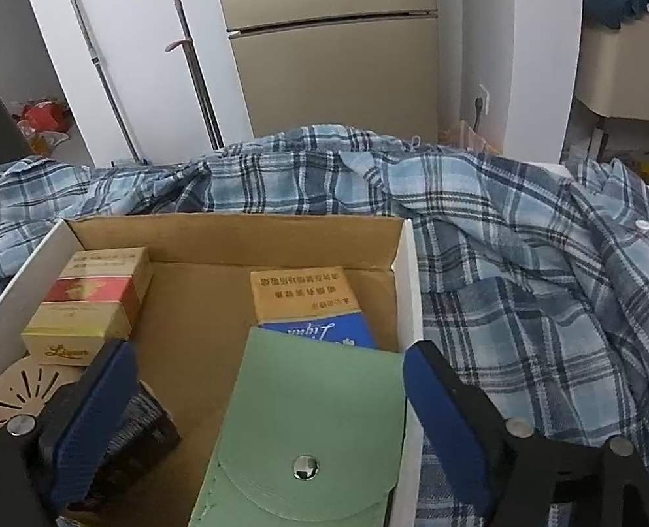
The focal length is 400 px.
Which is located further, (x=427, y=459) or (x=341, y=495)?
(x=427, y=459)

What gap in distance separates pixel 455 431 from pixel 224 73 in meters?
1.59

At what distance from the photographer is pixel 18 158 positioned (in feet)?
2.46

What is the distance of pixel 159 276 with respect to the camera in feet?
0.84

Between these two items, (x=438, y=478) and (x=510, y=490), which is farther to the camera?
(x=438, y=478)

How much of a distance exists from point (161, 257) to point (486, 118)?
1338 mm

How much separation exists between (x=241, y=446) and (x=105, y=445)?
0.217 ft

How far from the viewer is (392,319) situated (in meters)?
0.22

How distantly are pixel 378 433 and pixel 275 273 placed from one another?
10.2 centimetres

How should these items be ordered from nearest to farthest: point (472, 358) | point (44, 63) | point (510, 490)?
point (510, 490) < point (472, 358) < point (44, 63)

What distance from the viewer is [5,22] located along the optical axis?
6.113 feet

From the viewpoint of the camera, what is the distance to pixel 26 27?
208.2 cm

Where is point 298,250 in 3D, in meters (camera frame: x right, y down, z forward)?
(-0.016, -0.008, 0.243)

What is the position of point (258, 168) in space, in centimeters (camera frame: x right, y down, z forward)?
(-4.9, -7.1, 29.2)

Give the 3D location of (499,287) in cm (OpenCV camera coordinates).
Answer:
(10.3, 1.5, 21.9)

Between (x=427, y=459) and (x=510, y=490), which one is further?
(x=427, y=459)

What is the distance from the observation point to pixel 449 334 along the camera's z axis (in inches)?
8.46

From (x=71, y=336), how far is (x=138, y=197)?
0.520ft

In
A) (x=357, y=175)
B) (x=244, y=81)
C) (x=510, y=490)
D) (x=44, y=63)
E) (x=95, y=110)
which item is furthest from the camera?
(x=44, y=63)

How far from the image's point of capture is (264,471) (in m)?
0.13

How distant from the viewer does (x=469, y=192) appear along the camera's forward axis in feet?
0.82

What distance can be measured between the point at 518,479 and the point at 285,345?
0.386ft

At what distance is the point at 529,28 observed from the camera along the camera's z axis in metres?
0.89
